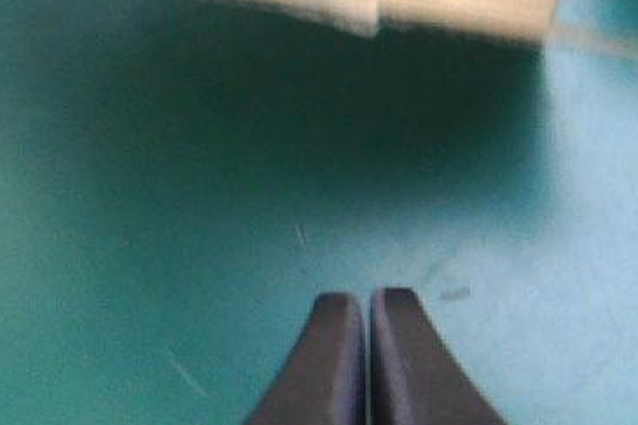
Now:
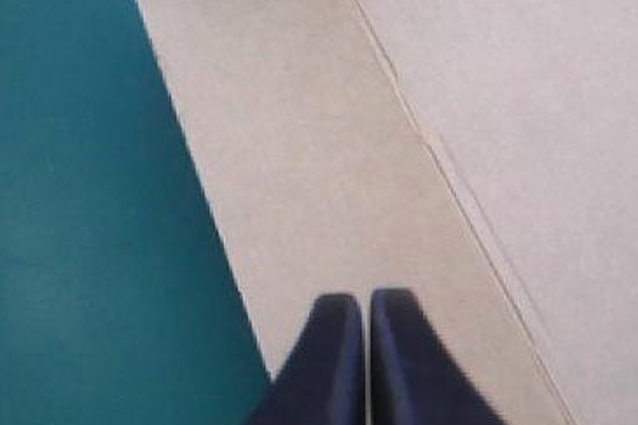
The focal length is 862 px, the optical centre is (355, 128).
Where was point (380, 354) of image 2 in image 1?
on the gripper
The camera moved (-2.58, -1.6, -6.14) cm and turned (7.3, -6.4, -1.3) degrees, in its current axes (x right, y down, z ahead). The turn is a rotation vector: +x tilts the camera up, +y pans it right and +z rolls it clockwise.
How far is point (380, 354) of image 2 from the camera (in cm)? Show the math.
Match in image 1: it moves with the camera, so can't triangulate
Depth ≈ 9.7 cm
